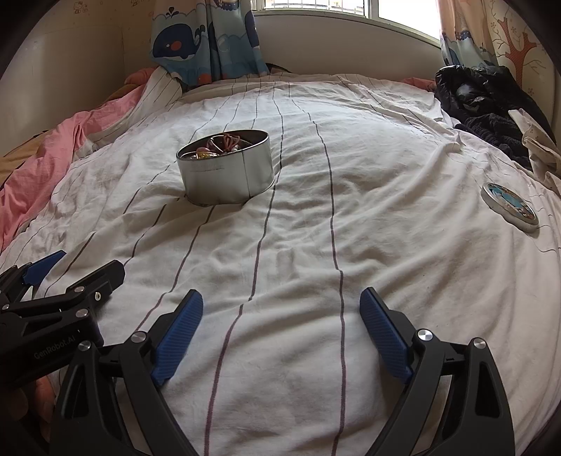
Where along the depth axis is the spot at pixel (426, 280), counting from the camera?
About 11 centimetres.
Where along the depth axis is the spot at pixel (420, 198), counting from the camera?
About 17 centimetres.
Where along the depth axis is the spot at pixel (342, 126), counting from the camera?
About 32 centimetres.
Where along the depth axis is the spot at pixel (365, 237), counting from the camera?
About 14 centimetres.
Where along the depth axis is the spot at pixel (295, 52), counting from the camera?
About 78 centimetres.
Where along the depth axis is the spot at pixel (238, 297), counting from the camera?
About 12 centimetres.
